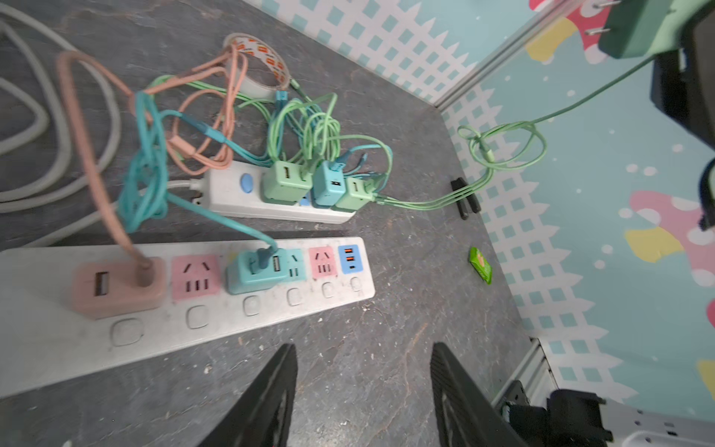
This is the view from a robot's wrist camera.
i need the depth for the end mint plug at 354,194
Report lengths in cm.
Estimated at 30 cm.

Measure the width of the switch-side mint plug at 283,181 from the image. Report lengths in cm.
It measures about 5 cm.

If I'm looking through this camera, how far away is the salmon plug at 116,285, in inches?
That's 6 in.

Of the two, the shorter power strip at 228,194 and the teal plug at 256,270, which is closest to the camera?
Pretty sure it's the teal plug.

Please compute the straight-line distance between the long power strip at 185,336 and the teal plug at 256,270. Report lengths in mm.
approx 71 mm

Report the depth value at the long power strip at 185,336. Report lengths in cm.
About 19 cm from the camera.

